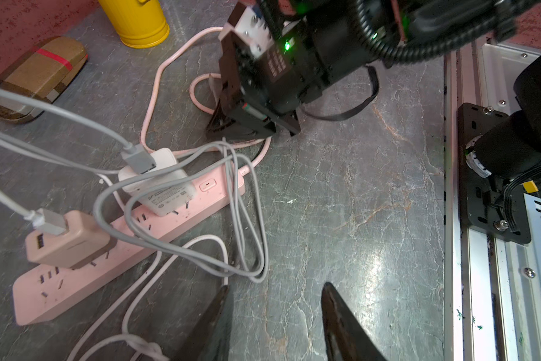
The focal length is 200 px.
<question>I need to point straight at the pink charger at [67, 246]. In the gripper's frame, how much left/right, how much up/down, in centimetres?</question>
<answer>Left by 17.1 cm, down by 3.4 cm</answer>
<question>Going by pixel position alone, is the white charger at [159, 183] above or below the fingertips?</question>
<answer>Above</answer>
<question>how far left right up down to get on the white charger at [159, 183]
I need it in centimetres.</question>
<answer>Left by 10.3 cm, up by 0.3 cm</answer>
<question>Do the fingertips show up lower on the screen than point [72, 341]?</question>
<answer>No</answer>
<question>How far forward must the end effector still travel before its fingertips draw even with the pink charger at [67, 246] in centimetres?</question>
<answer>Approx. 6.3 cm</answer>
